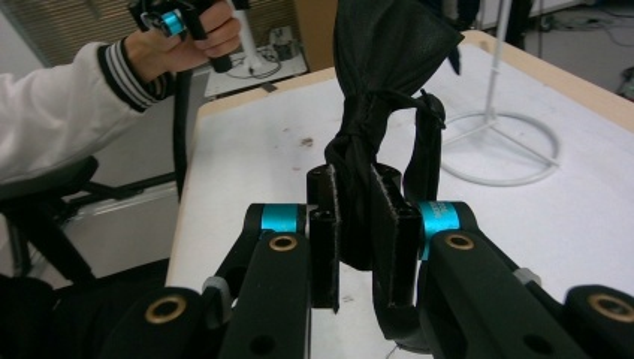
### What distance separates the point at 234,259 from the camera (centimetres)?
7.2 cm from the camera.

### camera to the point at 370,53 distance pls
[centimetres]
About 9.1 cm from the camera.

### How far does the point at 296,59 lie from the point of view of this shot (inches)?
About 87.6 in from the camera.

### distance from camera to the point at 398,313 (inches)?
The depth is 3.4 in.

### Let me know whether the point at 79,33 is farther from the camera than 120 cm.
yep

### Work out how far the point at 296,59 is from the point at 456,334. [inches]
Straight line: 91.7 in.

